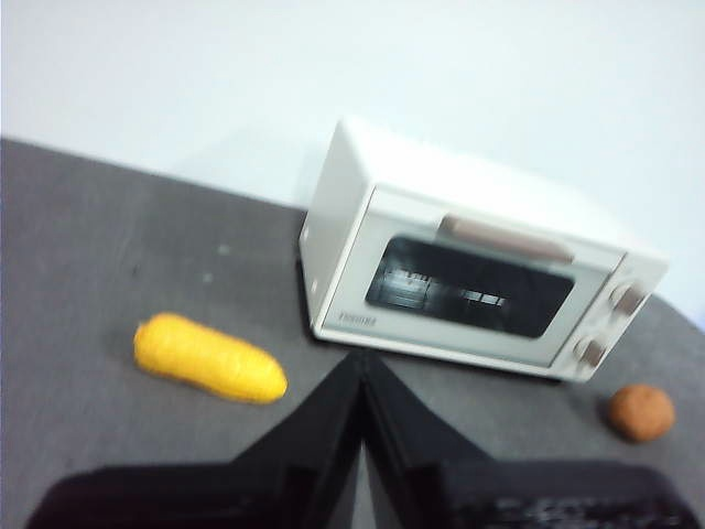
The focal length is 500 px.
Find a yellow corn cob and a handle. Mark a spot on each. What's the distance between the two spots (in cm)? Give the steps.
Yellow corn cob: at (177, 347), depth ≈ 42.3 cm
Handle: at (474, 231), depth ≈ 45.9 cm
Offset across the image ≈ 27.7 cm
Depth offset = 45.9 − 42.3 = 3.6 cm
Distance = √(offset across the image² + depth offset²) = √(27.7² + 3.6²) = 27.9 cm
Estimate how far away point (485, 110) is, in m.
0.829
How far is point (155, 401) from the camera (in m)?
0.413
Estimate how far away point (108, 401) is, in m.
0.398
